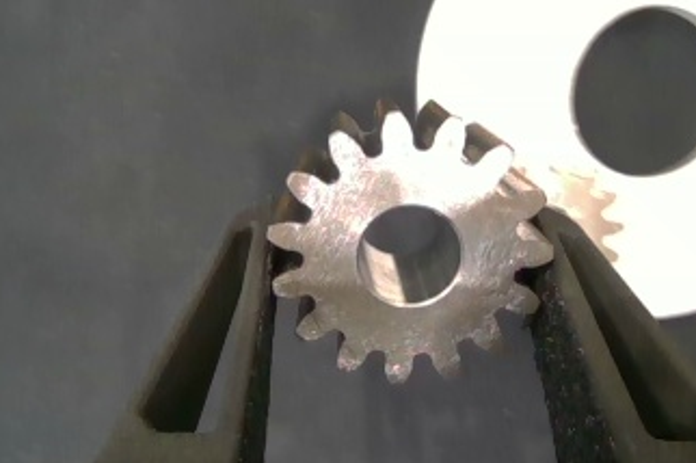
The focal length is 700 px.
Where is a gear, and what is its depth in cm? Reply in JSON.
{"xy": [409, 299], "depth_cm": 10.9}
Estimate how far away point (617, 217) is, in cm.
21.0
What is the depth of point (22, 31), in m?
0.208
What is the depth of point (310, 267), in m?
0.106
